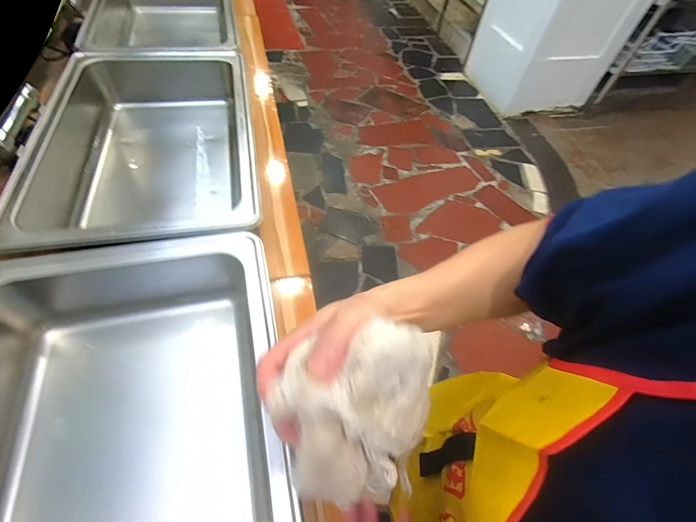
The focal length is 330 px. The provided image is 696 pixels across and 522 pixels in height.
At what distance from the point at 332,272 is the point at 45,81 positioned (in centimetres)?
107.3

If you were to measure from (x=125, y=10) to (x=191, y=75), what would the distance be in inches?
21.97

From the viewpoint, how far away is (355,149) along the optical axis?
77.66 inches

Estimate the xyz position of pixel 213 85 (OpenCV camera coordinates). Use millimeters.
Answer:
(-322, -420, 816)

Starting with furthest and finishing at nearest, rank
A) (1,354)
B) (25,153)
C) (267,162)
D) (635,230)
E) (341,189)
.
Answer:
(341,189), (267,162), (25,153), (1,354), (635,230)

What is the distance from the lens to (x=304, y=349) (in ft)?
0.747

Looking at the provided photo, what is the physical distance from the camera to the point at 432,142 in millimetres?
2049

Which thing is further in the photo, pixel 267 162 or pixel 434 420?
pixel 267 162

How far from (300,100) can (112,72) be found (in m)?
1.623

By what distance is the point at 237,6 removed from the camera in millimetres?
1215

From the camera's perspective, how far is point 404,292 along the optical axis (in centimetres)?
29.2

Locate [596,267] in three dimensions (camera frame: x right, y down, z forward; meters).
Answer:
(0.145, 0.004, 0.195)

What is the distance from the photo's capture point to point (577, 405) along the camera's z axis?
7.07 inches

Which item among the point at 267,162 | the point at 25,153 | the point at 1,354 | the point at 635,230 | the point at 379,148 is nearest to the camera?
the point at 635,230

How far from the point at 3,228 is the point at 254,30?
3.628 feet

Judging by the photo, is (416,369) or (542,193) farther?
(542,193)

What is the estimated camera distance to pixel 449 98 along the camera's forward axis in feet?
7.499

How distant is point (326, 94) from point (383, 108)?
1.280 ft

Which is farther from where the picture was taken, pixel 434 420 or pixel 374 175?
pixel 374 175

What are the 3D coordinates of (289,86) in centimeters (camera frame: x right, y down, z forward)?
(-39.1, -117.3, 229.1)

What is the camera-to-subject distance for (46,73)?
0.938m

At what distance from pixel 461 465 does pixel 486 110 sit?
2.368 metres

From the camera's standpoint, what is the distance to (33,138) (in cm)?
56.2
